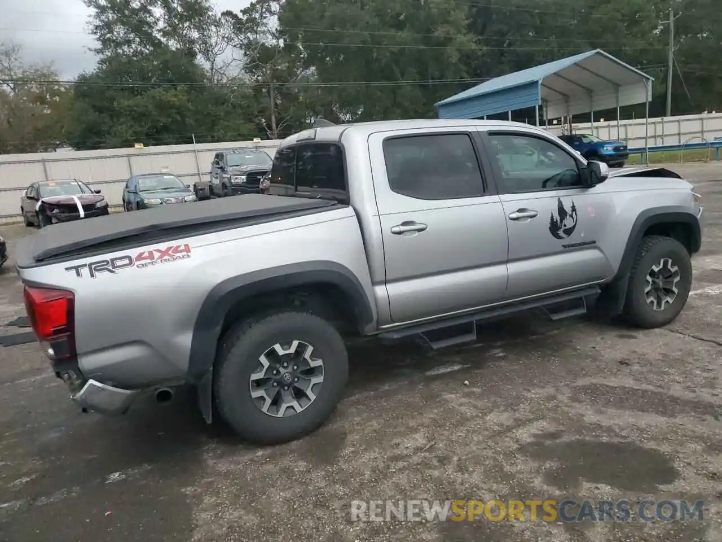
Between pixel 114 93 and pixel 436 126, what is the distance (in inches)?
1612

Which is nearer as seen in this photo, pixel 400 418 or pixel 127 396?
pixel 127 396

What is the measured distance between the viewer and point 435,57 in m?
43.8

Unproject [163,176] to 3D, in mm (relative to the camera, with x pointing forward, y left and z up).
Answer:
(16812, 5840, 2782)

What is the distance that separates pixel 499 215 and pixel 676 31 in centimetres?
6326

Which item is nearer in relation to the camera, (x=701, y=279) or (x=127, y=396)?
(x=127, y=396)

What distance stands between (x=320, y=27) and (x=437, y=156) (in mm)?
44363

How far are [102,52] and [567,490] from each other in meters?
49.0

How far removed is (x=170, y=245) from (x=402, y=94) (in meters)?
43.1

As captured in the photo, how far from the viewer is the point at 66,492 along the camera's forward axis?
10.6 feet

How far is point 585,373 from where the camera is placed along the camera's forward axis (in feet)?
14.1

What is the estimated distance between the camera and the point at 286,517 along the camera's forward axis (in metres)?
2.87

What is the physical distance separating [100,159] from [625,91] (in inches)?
878

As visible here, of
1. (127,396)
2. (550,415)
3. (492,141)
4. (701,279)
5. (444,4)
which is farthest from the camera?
(444,4)

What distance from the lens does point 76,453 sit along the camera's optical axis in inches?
144

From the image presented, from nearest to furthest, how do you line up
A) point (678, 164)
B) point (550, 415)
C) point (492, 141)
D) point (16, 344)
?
point (550, 415)
point (492, 141)
point (16, 344)
point (678, 164)

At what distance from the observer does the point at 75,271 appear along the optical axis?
9.46 feet

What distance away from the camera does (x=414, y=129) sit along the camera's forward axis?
13.4ft

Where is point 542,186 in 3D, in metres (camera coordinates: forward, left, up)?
(4.48, -1.43, 0.67)

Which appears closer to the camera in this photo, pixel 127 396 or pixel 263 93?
pixel 127 396

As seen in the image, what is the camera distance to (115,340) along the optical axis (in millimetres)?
2982

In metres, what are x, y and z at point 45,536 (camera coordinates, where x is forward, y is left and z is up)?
(2.83, 1.57, -1.32)

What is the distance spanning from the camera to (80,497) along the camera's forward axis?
10.3 feet
